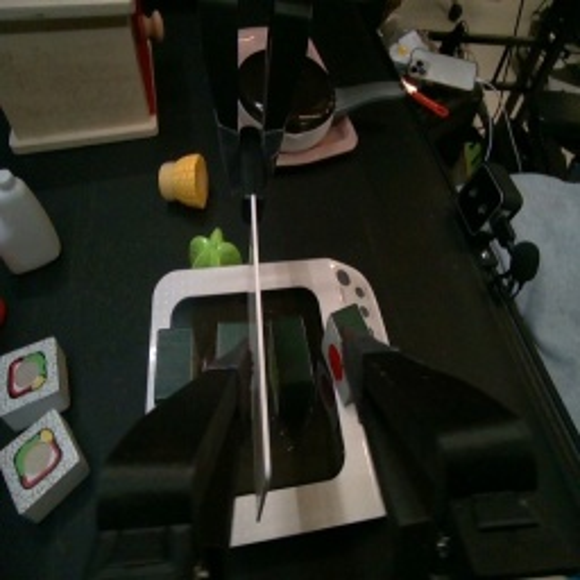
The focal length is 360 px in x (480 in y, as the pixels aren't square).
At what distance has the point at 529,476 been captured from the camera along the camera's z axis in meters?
0.072

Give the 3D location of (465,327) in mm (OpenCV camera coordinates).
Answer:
(168, 24, 340)

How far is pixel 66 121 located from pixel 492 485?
17.15 inches

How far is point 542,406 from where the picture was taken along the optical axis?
30.7 centimetres

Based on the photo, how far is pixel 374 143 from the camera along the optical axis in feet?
1.542

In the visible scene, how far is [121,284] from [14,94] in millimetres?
179

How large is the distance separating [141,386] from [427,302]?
10.52 inches

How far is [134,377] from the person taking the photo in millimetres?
285

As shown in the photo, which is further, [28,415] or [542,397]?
[542,397]

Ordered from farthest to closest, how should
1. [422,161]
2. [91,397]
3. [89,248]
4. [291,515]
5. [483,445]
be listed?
1. [422,161]
2. [89,248]
3. [91,397]
4. [291,515]
5. [483,445]

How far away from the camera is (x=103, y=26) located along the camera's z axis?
0.324 metres

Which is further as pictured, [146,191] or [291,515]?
[146,191]

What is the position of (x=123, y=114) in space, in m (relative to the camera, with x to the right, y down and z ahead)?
(-0.181, -0.146, 0.381)

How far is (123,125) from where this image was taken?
1.286 ft

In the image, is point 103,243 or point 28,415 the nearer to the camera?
point 28,415

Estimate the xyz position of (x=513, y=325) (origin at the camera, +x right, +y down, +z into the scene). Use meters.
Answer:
(0.219, 0.023, 0.346)

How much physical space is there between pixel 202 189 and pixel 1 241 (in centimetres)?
17.0

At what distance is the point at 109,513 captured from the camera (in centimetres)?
6.9

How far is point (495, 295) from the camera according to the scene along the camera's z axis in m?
0.362

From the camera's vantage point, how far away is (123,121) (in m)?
0.387

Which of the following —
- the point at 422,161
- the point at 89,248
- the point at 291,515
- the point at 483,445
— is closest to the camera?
the point at 483,445

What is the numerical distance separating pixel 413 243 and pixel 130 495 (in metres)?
0.366

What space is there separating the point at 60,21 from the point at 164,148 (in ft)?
0.432
